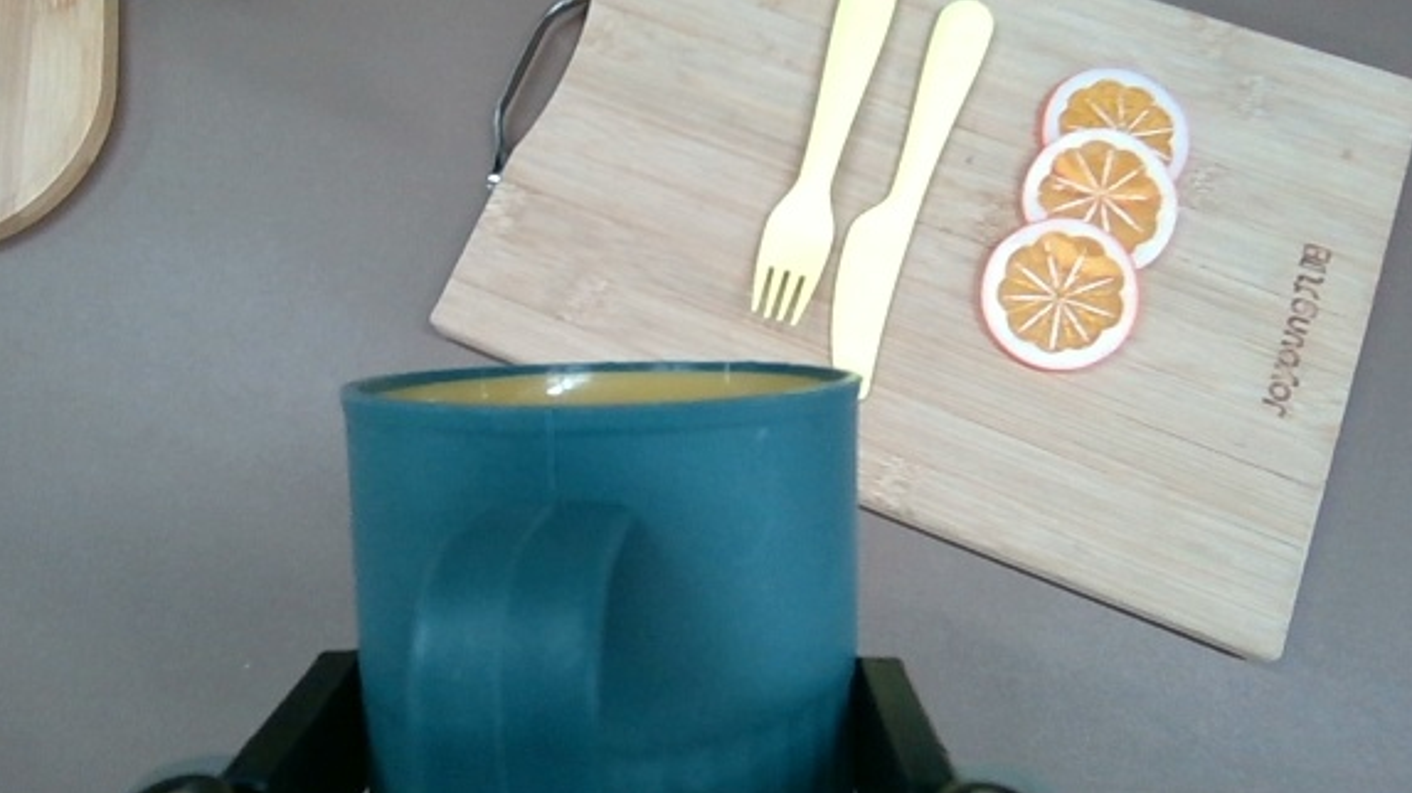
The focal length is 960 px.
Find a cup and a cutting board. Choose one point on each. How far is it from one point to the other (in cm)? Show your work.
Cup: at (604, 550), depth ~ 10.1 cm
Cutting board: at (1152, 481), depth ~ 34.1 cm
Offset across the image ~ 18.1 cm
Depth offset = 34.1 - 10.1 = 24.0 cm
Distance = sqrt(offset across the image**2 + depth offset**2) = sqrt(18.1**2 + 24.0**2) = 30.1 cm
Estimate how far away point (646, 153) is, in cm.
38.3
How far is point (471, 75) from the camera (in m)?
0.415
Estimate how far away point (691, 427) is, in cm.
11.0
